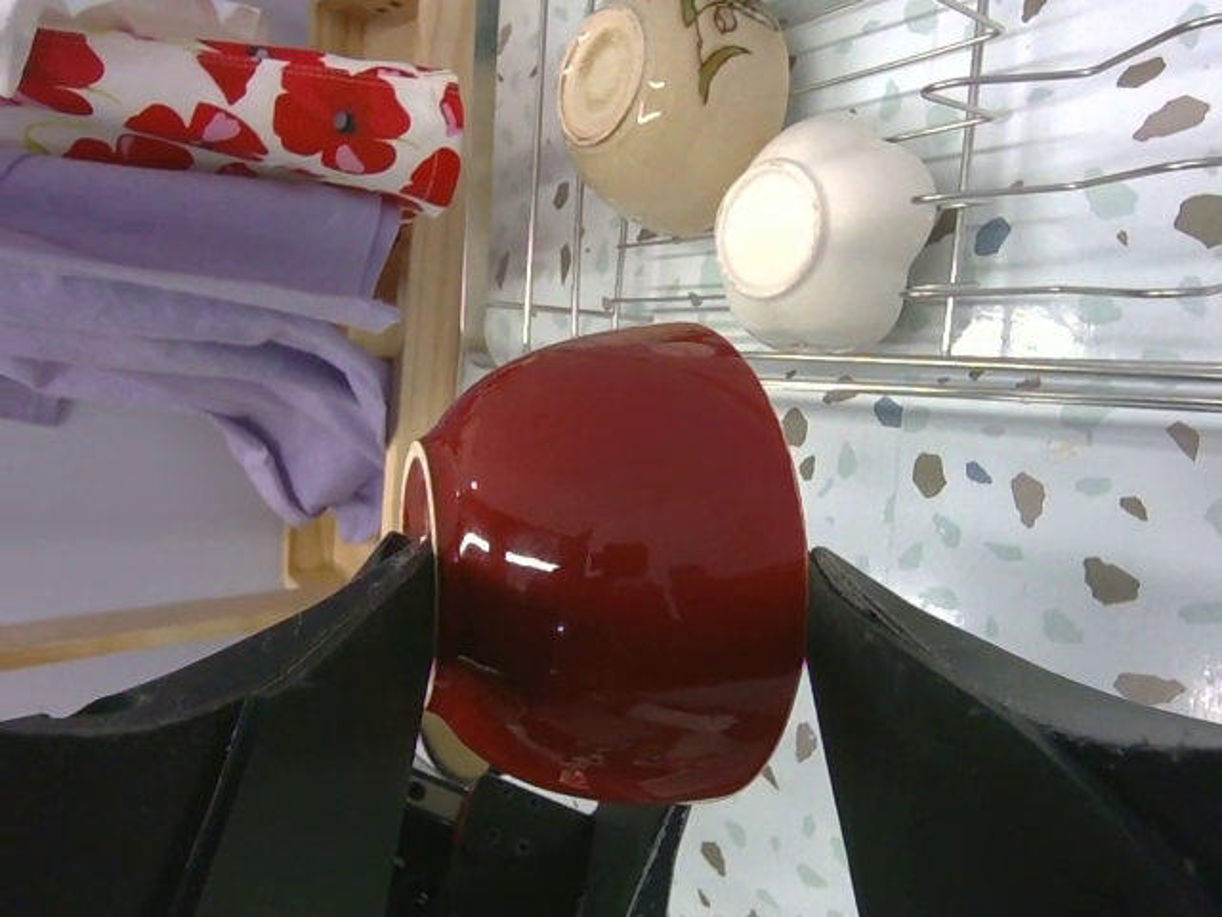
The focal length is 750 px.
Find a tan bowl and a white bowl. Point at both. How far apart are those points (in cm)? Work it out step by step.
Tan bowl: pixel (673, 86), depth ≈ 31.2 cm
White bowl: pixel (821, 224), depth ≈ 27.7 cm
Offset across the image ≈ 8.7 cm
Depth offset = 31.2 - 27.7 = 3.5 cm
Distance = √(offset across the image² + depth offset²) = √(8.7² + 3.5²) = 9.4 cm
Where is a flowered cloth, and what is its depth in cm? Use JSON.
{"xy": [107, 96], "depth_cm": 30.4}
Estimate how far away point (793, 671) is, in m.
0.138
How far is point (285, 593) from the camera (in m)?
0.690
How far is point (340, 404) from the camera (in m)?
0.550
